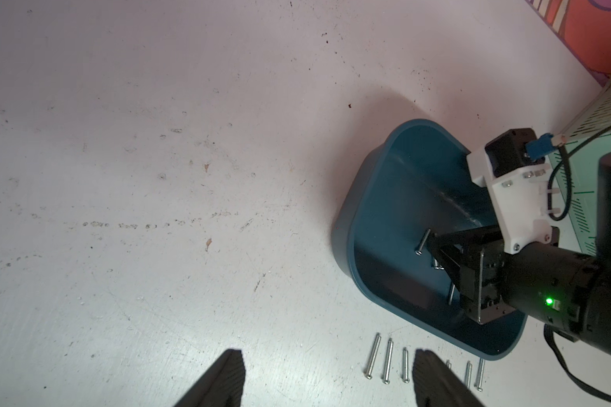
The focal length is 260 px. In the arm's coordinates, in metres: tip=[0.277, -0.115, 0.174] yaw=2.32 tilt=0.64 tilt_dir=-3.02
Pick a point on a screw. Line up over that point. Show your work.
Screw: at (376, 343)
Where the gripper would land: (256, 281)
Gap right in the picture ≈ 0.129 m
Gap up in the picture ≈ -0.074 m
Picture right, in the arm's axes = (cos(yaw), sin(yaw)) = (cos(2.32), sin(2.32)) = (-0.681, 0.732)
Picture up, in the arm's axes = (-sin(yaw), cos(yaw)) = (-0.732, -0.681)
Move = gap right * picture right + gap up * picture up = 0.129 * (-0.681, 0.732) + (-0.074) * (-0.732, -0.681) = (-0.034, 0.145) m
Goal = tip + move = (0.277, -0.115) + (-0.034, 0.145) = (0.243, 0.030) m
Length of the move = sqrt((-0.034)^2 + 0.145^2) = 0.149 m
Lined up already (within 0.02 m)? 0.149 >= 0.02, so no
